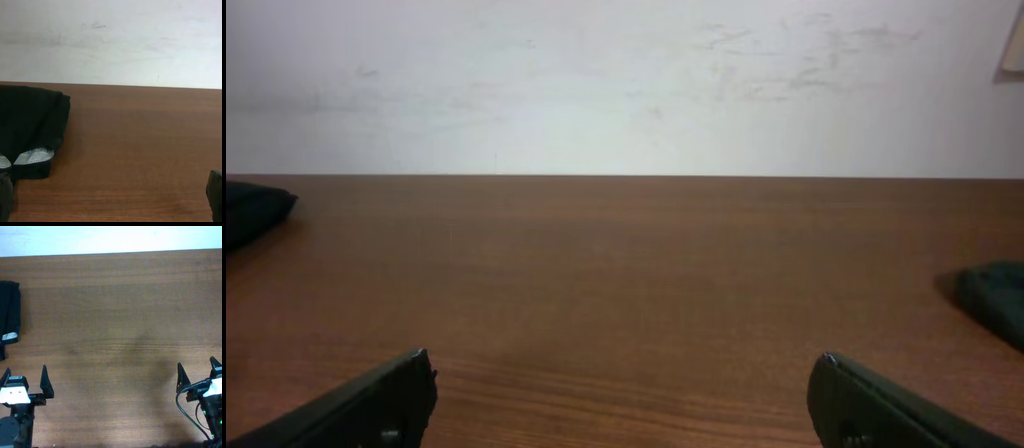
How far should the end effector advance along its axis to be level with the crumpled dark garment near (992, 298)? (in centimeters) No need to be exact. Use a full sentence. The approach depth from the fingertips to the crumpled dark garment near (992, 298) is about 19 cm.
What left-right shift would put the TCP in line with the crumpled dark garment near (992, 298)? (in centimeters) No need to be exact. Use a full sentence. To be in line with the crumpled dark garment near (992, 298), the fingertips should slide 29 cm right.
